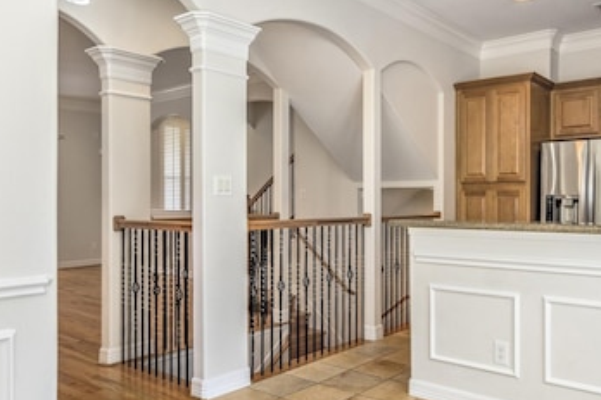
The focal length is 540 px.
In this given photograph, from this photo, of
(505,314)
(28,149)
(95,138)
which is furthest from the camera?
(95,138)

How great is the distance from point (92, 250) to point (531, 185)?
25.5 feet

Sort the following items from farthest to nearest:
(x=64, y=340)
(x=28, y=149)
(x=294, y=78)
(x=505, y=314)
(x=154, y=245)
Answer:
(x=294, y=78) > (x=64, y=340) > (x=154, y=245) > (x=505, y=314) > (x=28, y=149)

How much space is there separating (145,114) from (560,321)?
129 inches

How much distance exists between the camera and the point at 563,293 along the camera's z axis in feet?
8.00

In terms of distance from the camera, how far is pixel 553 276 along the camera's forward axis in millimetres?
2481

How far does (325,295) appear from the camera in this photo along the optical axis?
239 inches

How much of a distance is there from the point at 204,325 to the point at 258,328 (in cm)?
225

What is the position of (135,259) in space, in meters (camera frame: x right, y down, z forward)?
(-1.17, 0.44, 4.12)

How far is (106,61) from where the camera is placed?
411 centimetres

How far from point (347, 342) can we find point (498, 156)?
7.50ft

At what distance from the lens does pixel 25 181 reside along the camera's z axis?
2154 mm

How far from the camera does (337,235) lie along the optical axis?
4475 millimetres

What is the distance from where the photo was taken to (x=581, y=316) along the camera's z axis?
7.80ft

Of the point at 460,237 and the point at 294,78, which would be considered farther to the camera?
the point at 294,78

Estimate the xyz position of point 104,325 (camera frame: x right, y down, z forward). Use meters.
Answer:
(-1.39, 0.92, 4.12)

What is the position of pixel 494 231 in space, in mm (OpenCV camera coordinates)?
(1017, 166, 2689)

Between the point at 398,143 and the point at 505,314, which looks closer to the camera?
the point at 505,314

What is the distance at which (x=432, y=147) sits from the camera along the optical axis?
528 cm

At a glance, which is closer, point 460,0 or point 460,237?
point 460,237

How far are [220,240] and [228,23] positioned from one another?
4.20 feet

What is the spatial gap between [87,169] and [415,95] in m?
6.73

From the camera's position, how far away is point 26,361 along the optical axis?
2.15 m
